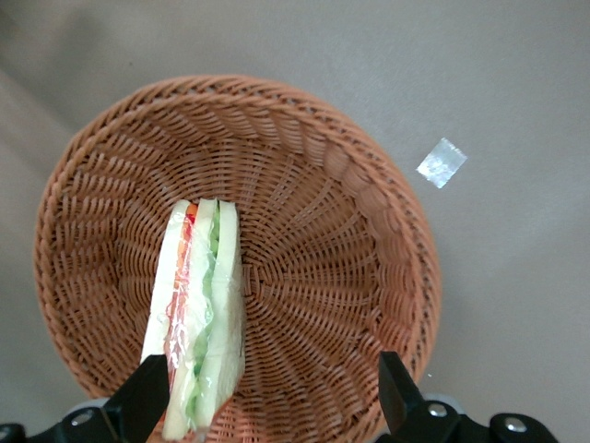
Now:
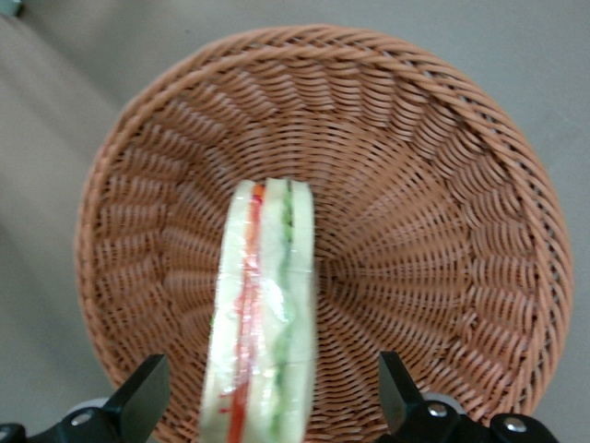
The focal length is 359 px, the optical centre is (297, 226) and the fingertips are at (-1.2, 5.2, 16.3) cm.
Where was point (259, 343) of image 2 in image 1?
[184, 340]
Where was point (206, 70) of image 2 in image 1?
[140, 110]
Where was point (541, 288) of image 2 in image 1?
[416, 292]
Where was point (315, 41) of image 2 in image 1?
[232, 89]
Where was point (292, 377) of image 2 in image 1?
[208, 368]
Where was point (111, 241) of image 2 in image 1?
[66, 252]
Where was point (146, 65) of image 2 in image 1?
[95, 93]
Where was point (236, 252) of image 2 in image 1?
[170, 265]
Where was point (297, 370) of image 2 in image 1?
[213, 362]
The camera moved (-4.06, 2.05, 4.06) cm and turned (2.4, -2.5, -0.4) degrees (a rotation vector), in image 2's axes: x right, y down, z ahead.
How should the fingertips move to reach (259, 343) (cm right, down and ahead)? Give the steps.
Match in image 1: (184, 340)
Lens distortion: small
Corrected for the turn = (184, 340) rotated by (-2.4, 2.5, 0.4) degrees = (199, 354)
Shift in x = 199 - 259 = -60 px
Pixels from centre = 199 - 297 = -98 px
Depth = (focal length · move right - pixels from centre · move ahead) / shift = (359 · (-4.06) - (-98) · 4.06) / (-60) = (-1457.54 - (-397.88)) / (-60) = -1059.66 / (-60) = 17.7 cm
Right of the camera = (x - centre x) · depth / focal length = (259 - 297) · 17.7 / 359 = -1.9 cm
Down from the camera = (y - centre y) · depth / focal length = (343 - 226) · 17.7 / 359 = 5.8 cm
Offset = (right, down, depth) - fingertips = (-1.9, 5.8, 17.7) - (-1.2, 5.2, 16.3) = (-0.7, 0.6, 1.4) cm
Would closing now pinch that exact spot? maybe
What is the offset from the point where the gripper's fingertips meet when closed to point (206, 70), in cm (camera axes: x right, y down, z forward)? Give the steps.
Match in image 1: (140, 110)
Lens distortion: small
Corrected for the turn = (140, 110) rotated by (-2.4, 2.5, 0.4) degrees = (161, 127)
Shift in y = 127 - 70 = 57 px
Pixels from centre = 127 - 226 = -99 px
Depth = (focal length · move down - pixels from centre · move ahead) / shift = (359 · 2.05 - (-99) · 4.06) / 57 = (735.95 - (-401.94)) / 57 = 1137.89 / 57 = 20.0 cm
Right of the camera ≈ -5.2 cm
Down from the camera ≈ -8.8 cm
Offset = (right, down, depth) - fingertips = (-5.2, -8.8, 20.0) - (-1.2, 5.2, 16.3) = (-4.0, -14.0, 3.7) cm
Would closing now pinch that exact spot? no
